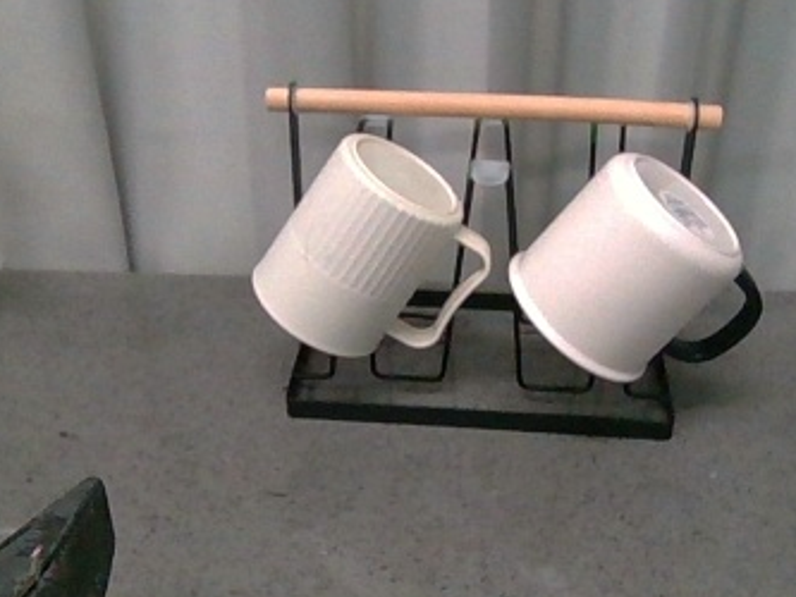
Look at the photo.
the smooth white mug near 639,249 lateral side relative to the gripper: right
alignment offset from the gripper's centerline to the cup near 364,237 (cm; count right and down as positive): (-3.0, 14.6)
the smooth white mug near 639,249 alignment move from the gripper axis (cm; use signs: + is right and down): (10.3, 14.1)
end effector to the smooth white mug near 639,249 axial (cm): 32.9
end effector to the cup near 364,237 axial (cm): 35.0
